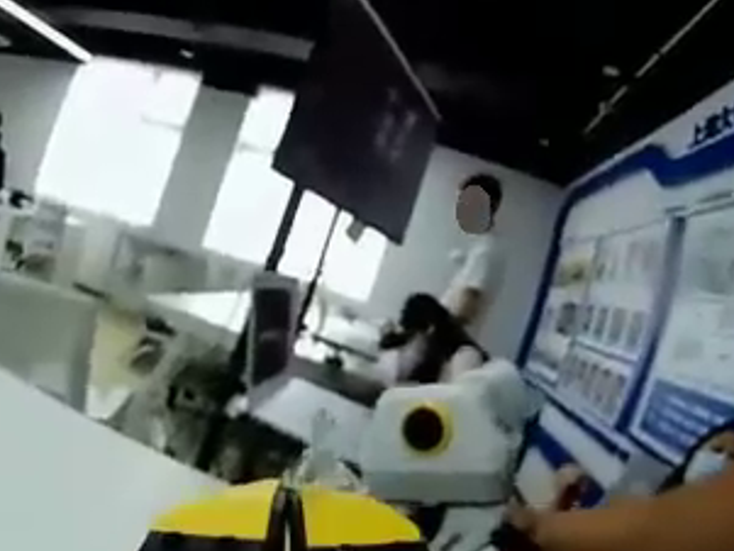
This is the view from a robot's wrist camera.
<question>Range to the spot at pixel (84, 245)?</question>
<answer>Around 438.3 centimetres.</answer>
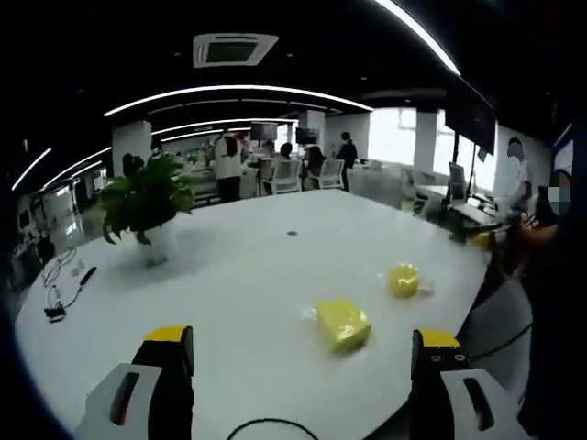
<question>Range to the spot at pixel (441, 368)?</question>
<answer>Around 5.5 centimetres.</answer>
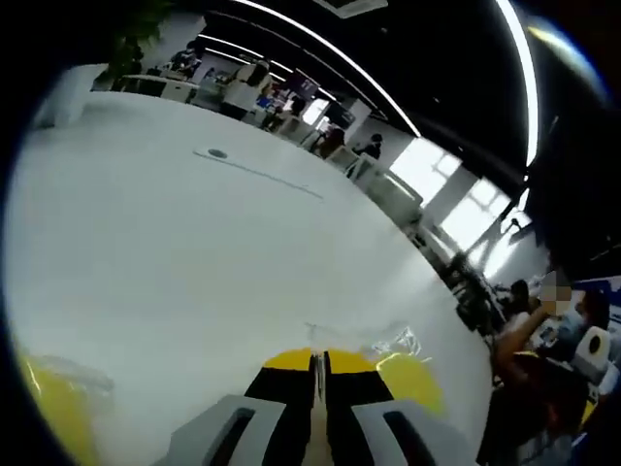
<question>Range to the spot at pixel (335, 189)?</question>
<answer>Around 59.8 centimetres.</answer>
